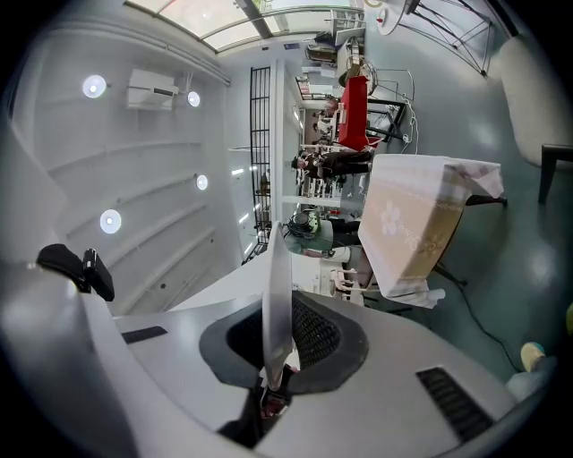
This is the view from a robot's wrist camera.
(1) Judge whether the spot at x=371, y=212 lies more than 2 metres away from the camera. True or false?
Solution: False.
(2) I'm checking: the spot at x=214, y=160 further than 3 metres from the camera? True or false?
Solution: True.
(3) Tell me the distance from the viewpoint to the spot at x=229, y=107.
Solution: 4.16 metres.
(4) Please tell me the depth of the spot at x=389, y=153 as seen from the camera.
Solution: 1.52 metres.
(5) Depth of the spot at x=186, y=295 from the viewer?
Solution: 5.07 metres.
